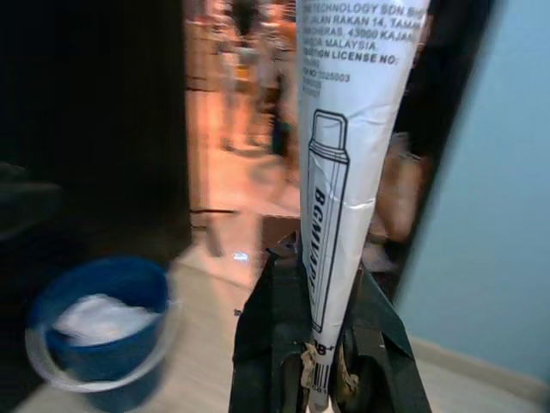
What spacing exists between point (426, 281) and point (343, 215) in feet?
3.160

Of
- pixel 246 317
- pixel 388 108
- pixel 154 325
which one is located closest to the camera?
pixel 388 108

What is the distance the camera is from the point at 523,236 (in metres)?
0.782

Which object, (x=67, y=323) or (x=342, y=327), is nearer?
(x=342, y=327)

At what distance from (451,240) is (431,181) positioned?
151 mm

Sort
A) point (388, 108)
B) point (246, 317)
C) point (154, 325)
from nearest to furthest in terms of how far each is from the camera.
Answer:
point (388, 108)
point (246, 317)
point (154, 325)

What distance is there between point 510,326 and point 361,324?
101.3cm

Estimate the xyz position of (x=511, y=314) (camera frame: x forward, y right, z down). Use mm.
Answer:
(847, 577, 275)

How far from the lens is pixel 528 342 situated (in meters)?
0.852

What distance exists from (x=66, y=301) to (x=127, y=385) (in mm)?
249

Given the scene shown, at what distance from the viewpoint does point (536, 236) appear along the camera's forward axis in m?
0.771

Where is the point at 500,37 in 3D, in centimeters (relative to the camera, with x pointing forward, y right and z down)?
(67.4, 43.7, -31.8)

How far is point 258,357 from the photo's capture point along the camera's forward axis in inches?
2.51

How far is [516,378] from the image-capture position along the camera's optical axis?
2.965ft

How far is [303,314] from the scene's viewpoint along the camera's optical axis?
6.9cm

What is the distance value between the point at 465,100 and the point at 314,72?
84.8cm

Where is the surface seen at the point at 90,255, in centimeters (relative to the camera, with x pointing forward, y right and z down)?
(87.6, -46.5, 13.4)

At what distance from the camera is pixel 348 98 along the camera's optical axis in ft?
0.189

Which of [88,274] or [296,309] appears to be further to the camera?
[88,274]

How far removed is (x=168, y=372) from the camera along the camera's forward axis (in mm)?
962

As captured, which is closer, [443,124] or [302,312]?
[302,312]

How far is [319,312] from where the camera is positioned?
6.8 cm
